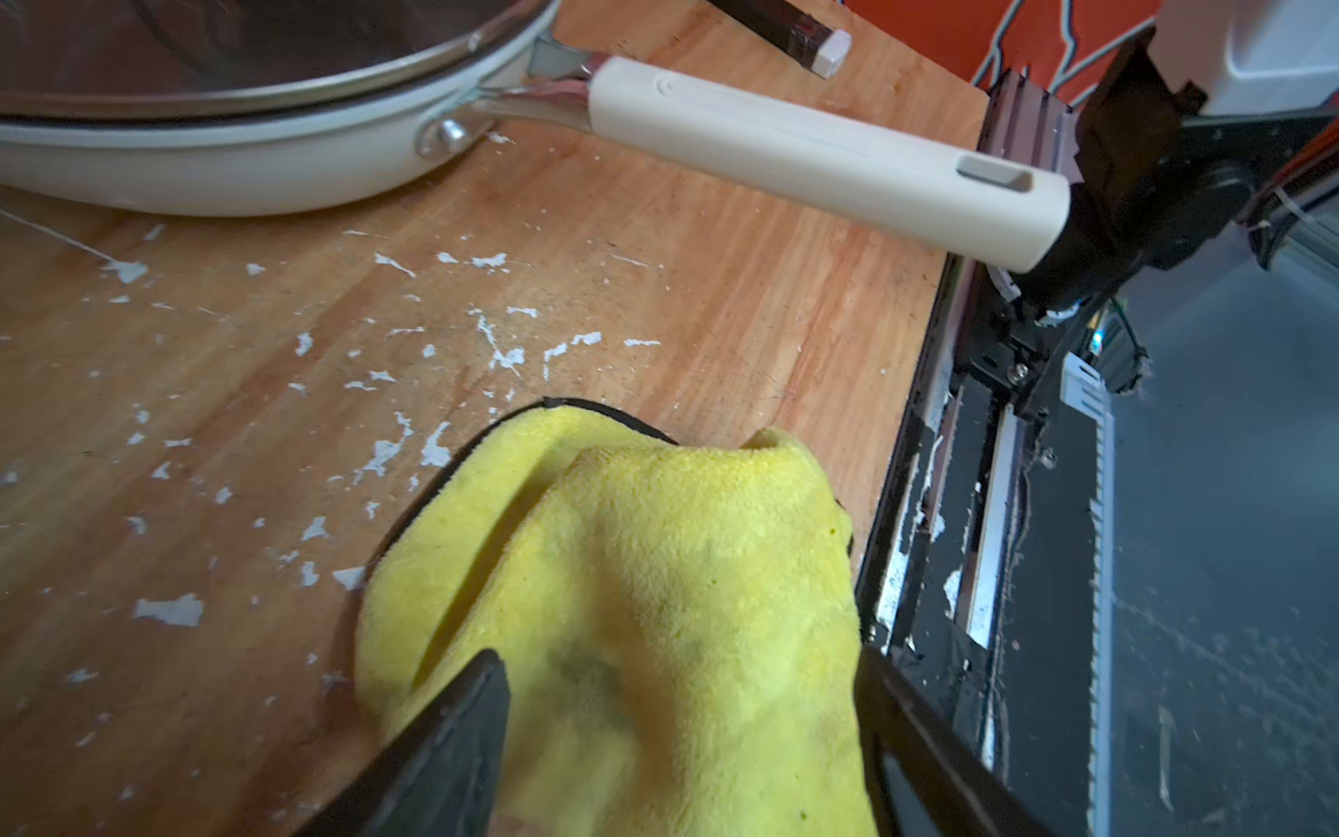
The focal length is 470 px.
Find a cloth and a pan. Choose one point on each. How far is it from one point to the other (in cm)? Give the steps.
Cloth: at (644, 565), depth: about 15.0 cm
Pan: at (197, 106), depth: about 14.9 cm
Difference across the image: about 19.8 cm
Depth difference = 15.0 - 14.9 = 0.1 cm
Distance = sqrt(difference across the image^2 + depth difference^2) = sqrt(19.8^2 + 0.1^2) = 19.8 cm
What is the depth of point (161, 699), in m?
0.151
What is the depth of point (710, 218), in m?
0.301
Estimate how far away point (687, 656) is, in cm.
14.0
